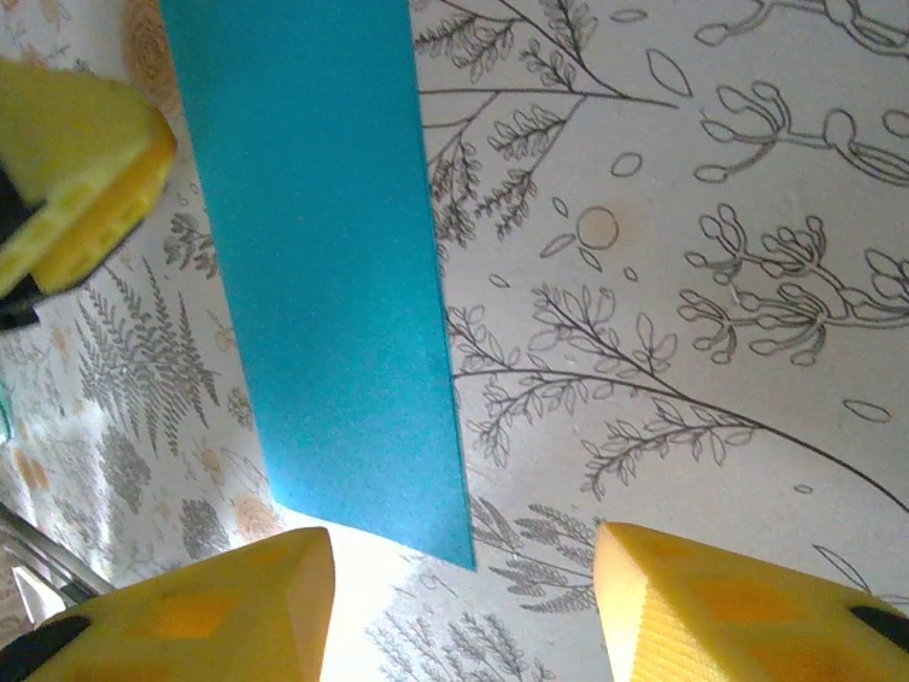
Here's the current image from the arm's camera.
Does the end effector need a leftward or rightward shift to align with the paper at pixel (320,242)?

The answer is left.

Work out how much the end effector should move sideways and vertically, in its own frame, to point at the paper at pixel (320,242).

It's 4.2 centimeters left and 2.8 centimeters up.

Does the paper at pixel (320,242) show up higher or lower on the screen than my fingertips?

The paper at pixel (320,242) is higher in the picture.

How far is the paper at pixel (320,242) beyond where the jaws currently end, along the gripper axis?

The paper at pixel (320,242) is 9.5 centimeters ahead.

